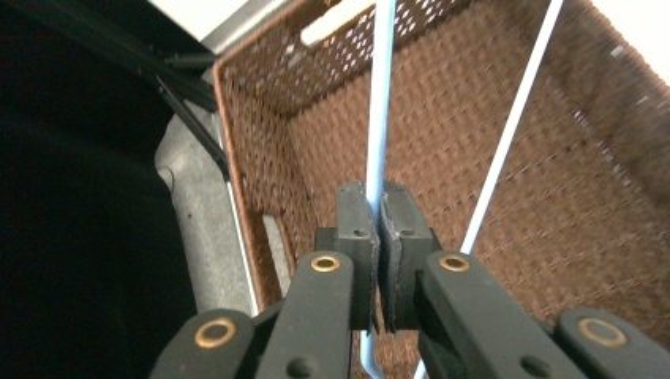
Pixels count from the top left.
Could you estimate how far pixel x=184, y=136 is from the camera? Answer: It's about 1.399 meters away.
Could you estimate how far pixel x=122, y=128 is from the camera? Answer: It's about 1.171 meters away.
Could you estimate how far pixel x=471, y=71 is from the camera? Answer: It's about 0.324 meters away.
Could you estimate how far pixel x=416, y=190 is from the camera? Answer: It's about 0.324 meters away.
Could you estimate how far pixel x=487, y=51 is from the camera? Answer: It's about 0.320 meters away.
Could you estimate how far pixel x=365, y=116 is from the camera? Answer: It's about 0.363 meters away.
